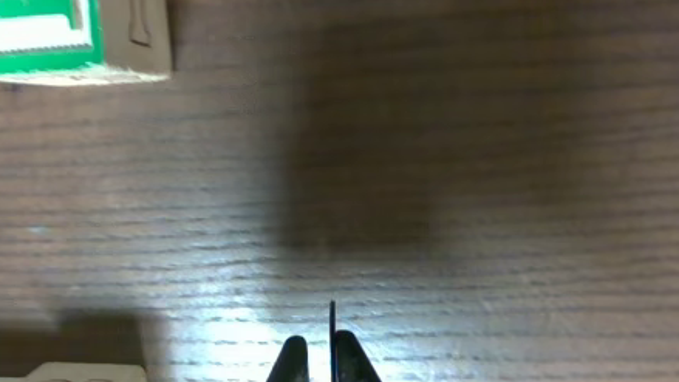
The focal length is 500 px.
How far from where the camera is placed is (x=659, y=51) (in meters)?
0.110

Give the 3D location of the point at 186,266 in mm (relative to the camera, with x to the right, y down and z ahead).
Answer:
(-38, 19, 122)

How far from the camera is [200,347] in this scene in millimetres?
125

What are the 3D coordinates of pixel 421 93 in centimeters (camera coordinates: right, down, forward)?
(1.8, -2.2, 11.4)

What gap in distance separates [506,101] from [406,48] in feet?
0.082

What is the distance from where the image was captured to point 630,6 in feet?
0.358

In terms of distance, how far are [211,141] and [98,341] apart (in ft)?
0.200

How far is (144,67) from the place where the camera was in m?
0.101

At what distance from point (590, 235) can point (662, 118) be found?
0.096 feet

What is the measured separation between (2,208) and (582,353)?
0.147m

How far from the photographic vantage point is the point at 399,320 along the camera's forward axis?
0.122m

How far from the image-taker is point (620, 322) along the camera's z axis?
4.69 inches

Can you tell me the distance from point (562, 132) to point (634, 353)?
55 mm

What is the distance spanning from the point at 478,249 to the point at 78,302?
10.1cm

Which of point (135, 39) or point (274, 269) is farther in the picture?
point (274, 269)

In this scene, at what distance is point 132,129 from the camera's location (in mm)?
118

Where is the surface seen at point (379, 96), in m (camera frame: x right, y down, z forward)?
(0.009, -0.021, 0.114)

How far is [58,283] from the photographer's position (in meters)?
0.125

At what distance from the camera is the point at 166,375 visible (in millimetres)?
127

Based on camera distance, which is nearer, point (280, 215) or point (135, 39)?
point (135, 39)

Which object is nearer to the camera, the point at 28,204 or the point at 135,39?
the point at 135,39
